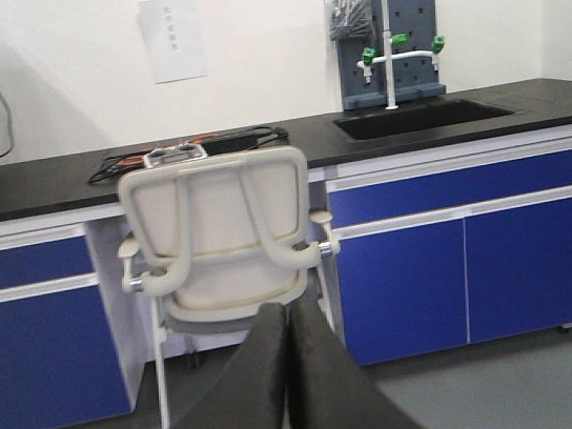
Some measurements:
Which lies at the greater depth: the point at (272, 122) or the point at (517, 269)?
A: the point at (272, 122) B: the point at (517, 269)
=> A
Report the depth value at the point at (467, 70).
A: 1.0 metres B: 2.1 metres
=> B
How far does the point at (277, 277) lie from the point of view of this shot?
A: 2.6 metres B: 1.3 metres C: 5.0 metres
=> B
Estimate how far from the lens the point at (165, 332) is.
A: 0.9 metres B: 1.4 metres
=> B
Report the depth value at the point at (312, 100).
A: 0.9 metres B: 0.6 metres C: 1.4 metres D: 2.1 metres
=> D
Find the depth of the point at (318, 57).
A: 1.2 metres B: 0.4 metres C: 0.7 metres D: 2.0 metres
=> D
